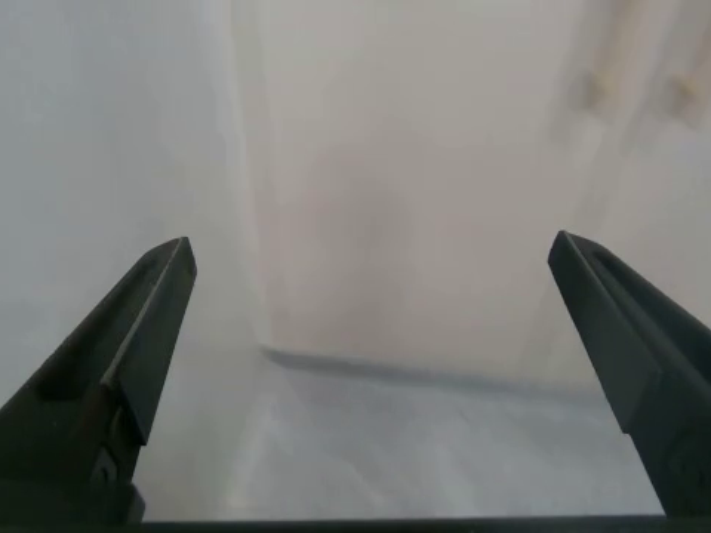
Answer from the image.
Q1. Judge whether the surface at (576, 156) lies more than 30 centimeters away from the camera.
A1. yep

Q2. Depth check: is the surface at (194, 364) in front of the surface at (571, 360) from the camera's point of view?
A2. yep

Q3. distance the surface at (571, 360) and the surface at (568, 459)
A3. I get 17.8 centimeters.

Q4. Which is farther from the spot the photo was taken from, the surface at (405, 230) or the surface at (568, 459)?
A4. The surface at (568, 459), I'd say.

